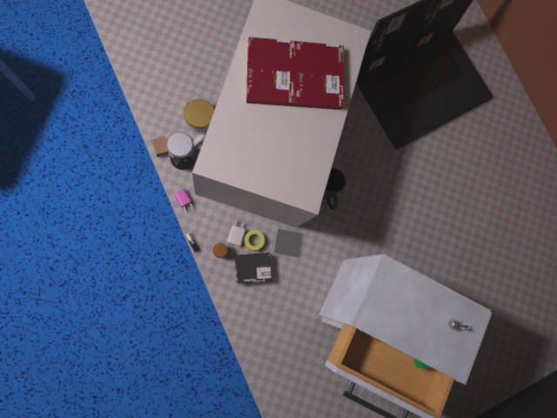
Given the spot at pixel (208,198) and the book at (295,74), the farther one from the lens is the spot at pixel (208,198).
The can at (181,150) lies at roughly 989 mm from the camera.
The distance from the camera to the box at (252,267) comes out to 1062 mm.
